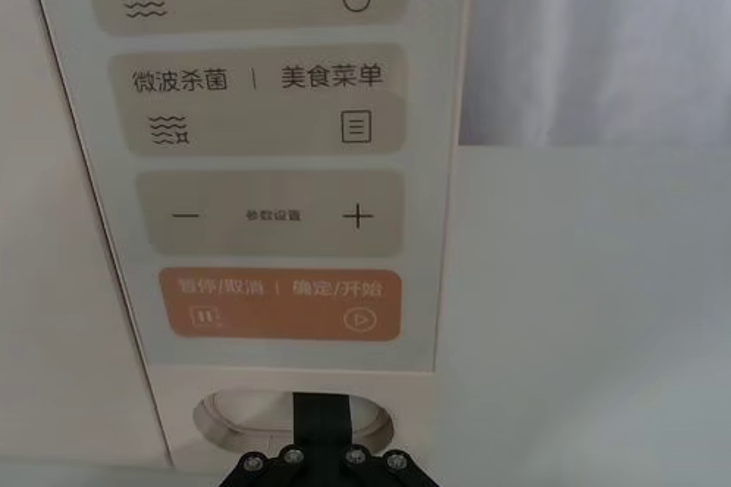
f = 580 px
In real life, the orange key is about 0.059 m long.
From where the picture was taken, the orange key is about 0.143 m away.
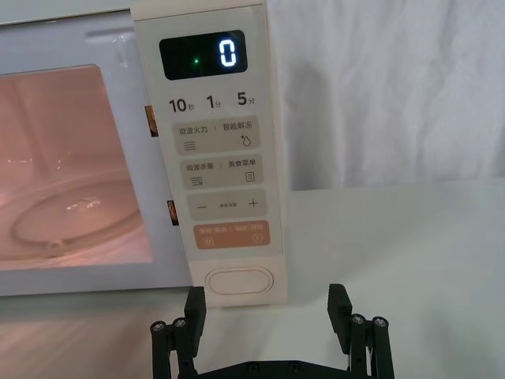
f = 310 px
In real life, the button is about 0.057 m long.
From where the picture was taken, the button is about 0.265 m away.
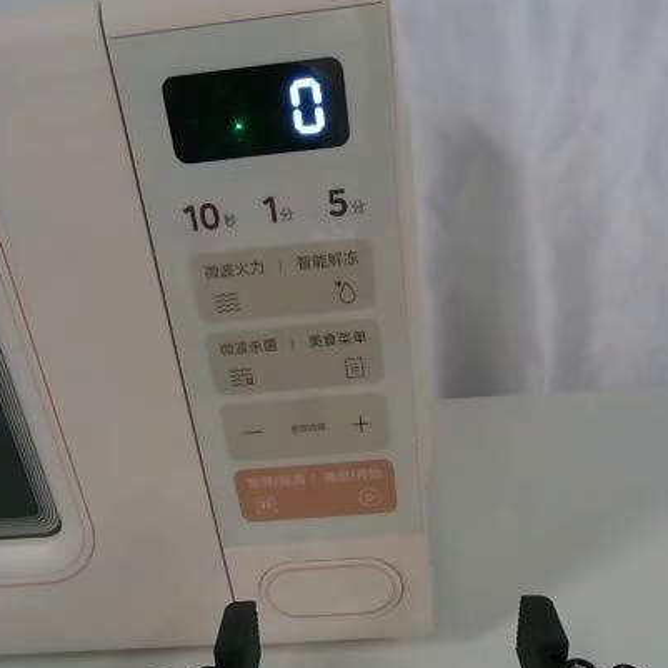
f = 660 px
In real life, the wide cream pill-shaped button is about 0.057 m long.
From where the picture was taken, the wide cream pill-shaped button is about 0.264 m away.
